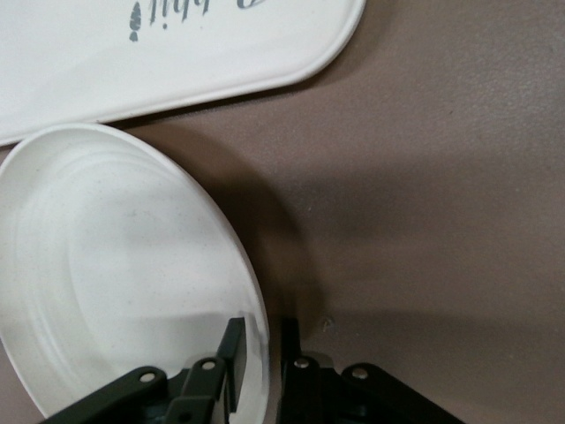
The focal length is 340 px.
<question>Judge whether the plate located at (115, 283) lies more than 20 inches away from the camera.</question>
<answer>no</answer>
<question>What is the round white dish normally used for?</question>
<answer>It is normally used for holding or serving food.</answer>
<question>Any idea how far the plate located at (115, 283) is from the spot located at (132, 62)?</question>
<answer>4.7 inches</answer>
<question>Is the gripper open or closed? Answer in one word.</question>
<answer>Open</answer>
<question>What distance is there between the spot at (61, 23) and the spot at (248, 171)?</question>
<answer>5.2 inches</answer>
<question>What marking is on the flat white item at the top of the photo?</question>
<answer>Grey lettering, upside down</answer>
